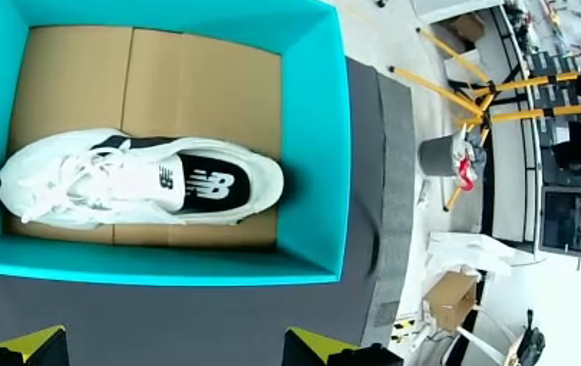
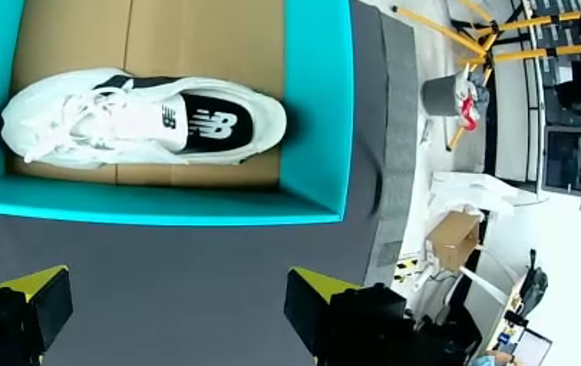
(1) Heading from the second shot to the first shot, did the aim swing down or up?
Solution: Up.
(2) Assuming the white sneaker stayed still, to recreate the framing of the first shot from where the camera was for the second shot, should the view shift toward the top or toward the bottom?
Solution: Toward the top.
